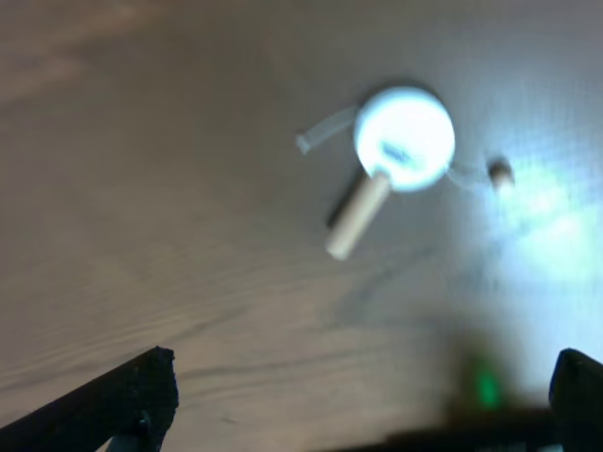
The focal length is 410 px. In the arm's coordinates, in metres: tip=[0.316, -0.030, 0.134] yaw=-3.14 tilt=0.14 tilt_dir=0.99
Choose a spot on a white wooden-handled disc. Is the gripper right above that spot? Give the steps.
White wooden-handled disc: at (402, 126)
Going straight down, the gripper lands at: (376, 150)
Gap right in the picture ~ 0.013 m
Gap up in the picture ~ 0.013 m
Picture right, in the arm's axes = (cos(yaw), sin(yaw)) = (cos(-3.14), sin(-3.14)) = (-1.000, -0.002)
Picture up, in the arm's axes = (-sin(yaw), cos(yaw)) = (0.002, -1.000)
Move = gap right * picture right + gap up * picture up = 0.013 * (-1.000, -0.002) + 0.013 * (0.002, -1.000) = (-0.013, -0.013) m
Goal = tip + move = (0.316, -0.030) + (-0.013, -0.013) = (0.303, -0.043) m
Distance to move = sqrt((-0.013)**2 + (-0.013)**2) = 0.018 m
Lined up (within 0.02 m)? 0.018 < 0.02, so yes
